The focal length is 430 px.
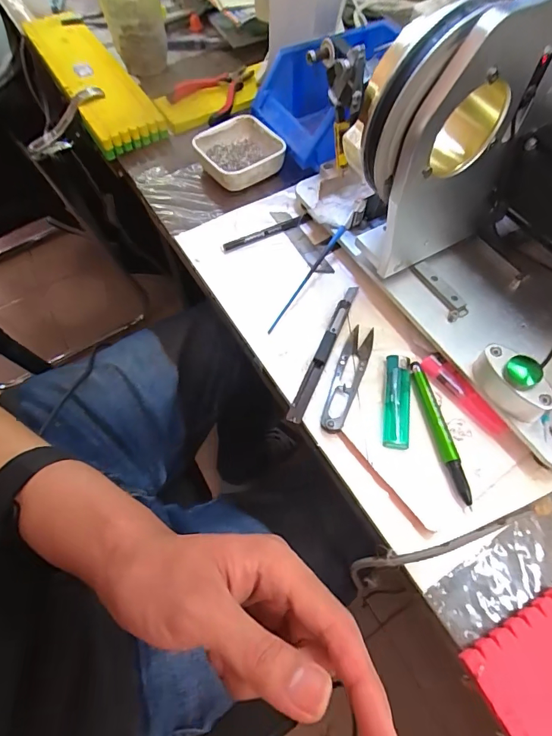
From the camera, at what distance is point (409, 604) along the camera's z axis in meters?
0.84

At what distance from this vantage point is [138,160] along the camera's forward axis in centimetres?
49.6

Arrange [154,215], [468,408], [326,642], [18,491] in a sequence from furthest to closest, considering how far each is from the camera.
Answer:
[154,215] > [468,408] > [18,491] > [326,642]

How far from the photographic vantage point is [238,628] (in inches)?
6.74

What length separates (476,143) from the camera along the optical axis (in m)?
0.29

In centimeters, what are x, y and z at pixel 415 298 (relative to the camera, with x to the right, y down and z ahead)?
(12.0, -6.0, 36.9)

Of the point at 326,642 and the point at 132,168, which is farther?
the point at 132,168

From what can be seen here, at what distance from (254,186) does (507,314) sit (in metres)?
0.28

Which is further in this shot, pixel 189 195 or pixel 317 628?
pixel 189 195

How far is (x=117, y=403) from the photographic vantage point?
0.46m

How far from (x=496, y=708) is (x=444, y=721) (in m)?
0.75

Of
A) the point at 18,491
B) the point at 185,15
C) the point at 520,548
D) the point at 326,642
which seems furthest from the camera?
the point at 185,15

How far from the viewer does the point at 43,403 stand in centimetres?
43.8

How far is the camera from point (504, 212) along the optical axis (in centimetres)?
38.8

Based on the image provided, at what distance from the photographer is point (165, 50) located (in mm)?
615

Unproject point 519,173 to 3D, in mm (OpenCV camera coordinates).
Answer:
(184, -147, 325)

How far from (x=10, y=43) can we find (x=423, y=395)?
37.40 inches

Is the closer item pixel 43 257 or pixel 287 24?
pixel 287 24

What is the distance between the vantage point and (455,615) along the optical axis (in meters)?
0.27

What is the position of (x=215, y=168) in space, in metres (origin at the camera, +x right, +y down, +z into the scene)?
(-0.065, -0.214, 0.461)

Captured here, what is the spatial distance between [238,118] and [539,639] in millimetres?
531

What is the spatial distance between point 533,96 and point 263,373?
0.27 meters

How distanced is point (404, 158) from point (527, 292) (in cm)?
18.3
